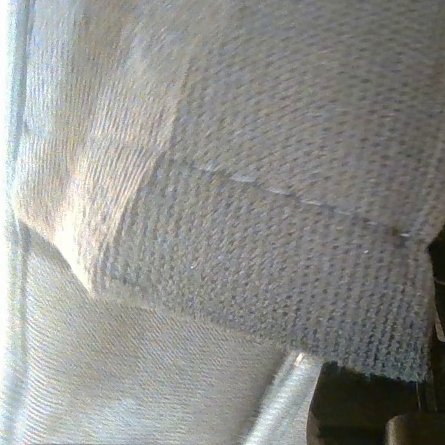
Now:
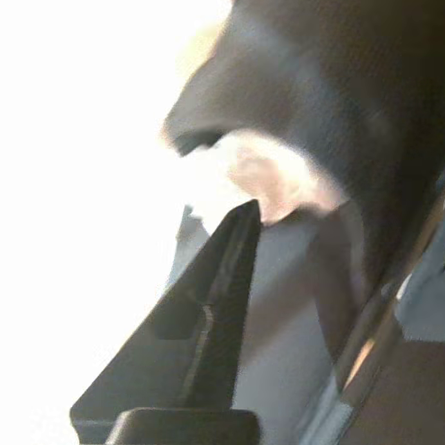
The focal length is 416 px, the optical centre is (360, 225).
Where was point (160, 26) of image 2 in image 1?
out of view
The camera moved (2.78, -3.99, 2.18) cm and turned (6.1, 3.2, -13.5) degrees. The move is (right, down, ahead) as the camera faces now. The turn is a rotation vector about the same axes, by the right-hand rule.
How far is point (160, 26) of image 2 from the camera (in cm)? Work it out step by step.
In image 1: out of view, so can't triangulate
Estimated depth ≈ 18.1 cm
